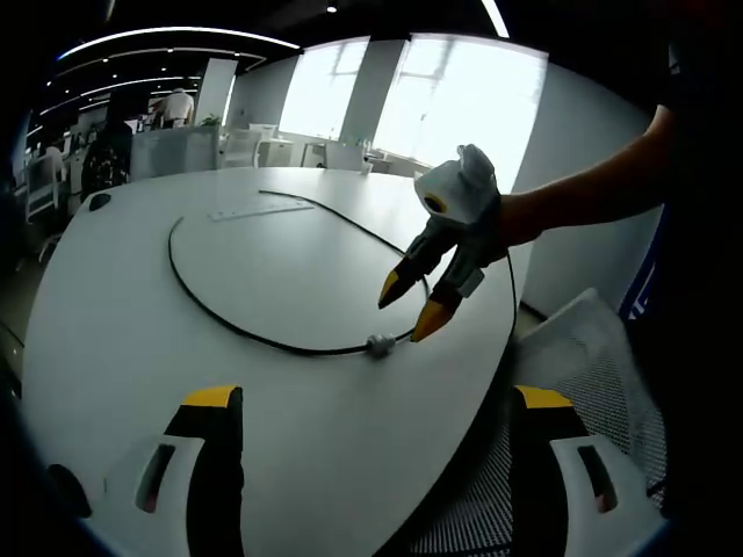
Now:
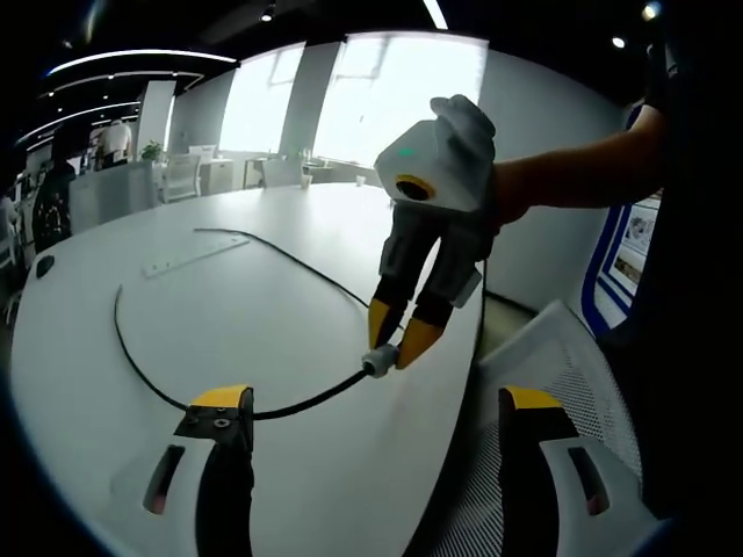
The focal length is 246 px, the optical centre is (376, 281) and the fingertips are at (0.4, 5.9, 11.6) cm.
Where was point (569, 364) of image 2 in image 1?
[601, 348]
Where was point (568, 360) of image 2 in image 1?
[600, 344]
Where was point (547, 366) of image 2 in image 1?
[578, 346]
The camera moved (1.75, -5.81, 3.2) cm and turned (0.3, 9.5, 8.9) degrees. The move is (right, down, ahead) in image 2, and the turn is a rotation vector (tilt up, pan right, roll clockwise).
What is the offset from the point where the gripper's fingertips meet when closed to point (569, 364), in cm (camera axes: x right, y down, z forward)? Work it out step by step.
Match in image 1: (601, 348)
Lens distortion: too large to triangulate
Estimated depth ~ 20.4 cm
Right of the camera ~ 22.1 cm
Down from the camera ~ 9.6 cm
Offset = (right, down, depth) - fingertips = (22.1, 9.6, 20.4) - (0.4, 5.9, 11.6) = (21.7, 3.7, 8.8) cm
Would closing now pinch that exact spot? no
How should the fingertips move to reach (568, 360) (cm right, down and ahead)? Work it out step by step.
Match in image 1: (600, 344)
Lens distortion: too large to triangulate
Estimated depth ~ 21.0 cm
Right of the camera ~ 22.3 cm
Down from the camera ~ 9.2 cm
Offset = (right, down, depth) - fingertips = (22.3, 9.2, 21.0) - (0.4, 5.9, 11.6) = (21.9, 3.3, 9.4) cm
Would closing now pinch that exact spot? no
